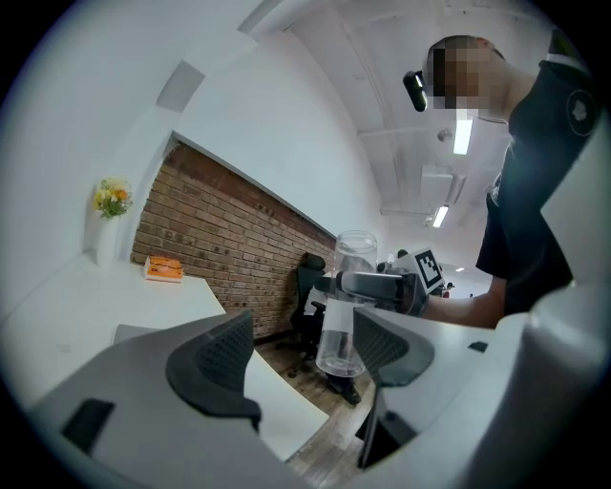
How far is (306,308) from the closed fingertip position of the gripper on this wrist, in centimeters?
130.7

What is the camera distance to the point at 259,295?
3.988 ft

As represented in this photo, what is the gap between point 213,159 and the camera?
0.677 metres

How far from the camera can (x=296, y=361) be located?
1.200 meters

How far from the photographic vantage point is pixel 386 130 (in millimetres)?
1599

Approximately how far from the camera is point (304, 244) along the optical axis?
5.124 feet

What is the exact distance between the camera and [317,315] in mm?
1126

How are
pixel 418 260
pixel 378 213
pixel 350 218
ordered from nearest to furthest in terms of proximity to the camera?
pixel 418 260 → pixel 350 218 → pixel 378 213

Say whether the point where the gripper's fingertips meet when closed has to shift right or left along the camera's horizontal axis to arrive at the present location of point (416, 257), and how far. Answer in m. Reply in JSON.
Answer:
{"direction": "right", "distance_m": 0.146}

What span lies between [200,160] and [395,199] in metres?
3.843

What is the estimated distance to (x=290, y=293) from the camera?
5.037 ft

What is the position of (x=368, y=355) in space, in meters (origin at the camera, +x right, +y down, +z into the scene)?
(0.038, 0.067, 0.069)

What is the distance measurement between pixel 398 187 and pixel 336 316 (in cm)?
352.8

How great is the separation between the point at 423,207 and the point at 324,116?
10.576 feet

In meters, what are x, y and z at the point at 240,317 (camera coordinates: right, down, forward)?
(-0.038, 0.044, 0.075)

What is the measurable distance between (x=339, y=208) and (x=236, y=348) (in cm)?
182.7

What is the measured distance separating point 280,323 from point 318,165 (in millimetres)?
1728

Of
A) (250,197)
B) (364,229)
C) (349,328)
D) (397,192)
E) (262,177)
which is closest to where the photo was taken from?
(349,328)

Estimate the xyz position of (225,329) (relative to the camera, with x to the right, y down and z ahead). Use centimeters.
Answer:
(-3.9, 4.3, 6.0)

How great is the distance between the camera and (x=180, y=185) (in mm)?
638

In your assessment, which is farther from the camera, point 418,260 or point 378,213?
point 378,213

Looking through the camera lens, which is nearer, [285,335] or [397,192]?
[285,335]

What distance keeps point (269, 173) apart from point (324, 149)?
0.756m

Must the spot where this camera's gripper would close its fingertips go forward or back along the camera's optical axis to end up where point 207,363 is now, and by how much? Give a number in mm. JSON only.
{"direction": "back", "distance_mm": 67}

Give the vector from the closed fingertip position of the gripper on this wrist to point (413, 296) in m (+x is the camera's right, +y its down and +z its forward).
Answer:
(0.128, 0.014, 0.040)

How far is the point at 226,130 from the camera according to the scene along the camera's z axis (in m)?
0.642

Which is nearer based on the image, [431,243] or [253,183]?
[253,183]
